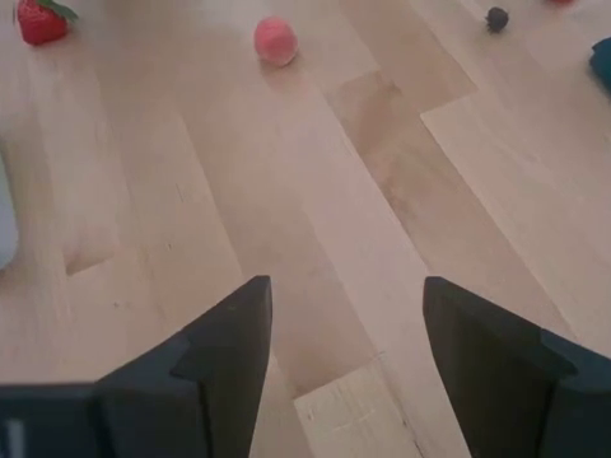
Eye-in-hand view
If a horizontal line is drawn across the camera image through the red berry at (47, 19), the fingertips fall below it.
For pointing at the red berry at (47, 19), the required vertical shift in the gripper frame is up.
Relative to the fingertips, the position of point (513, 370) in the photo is lower.
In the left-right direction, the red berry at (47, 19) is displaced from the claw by 22 cm left.
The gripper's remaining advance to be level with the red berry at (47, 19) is 25 cm.
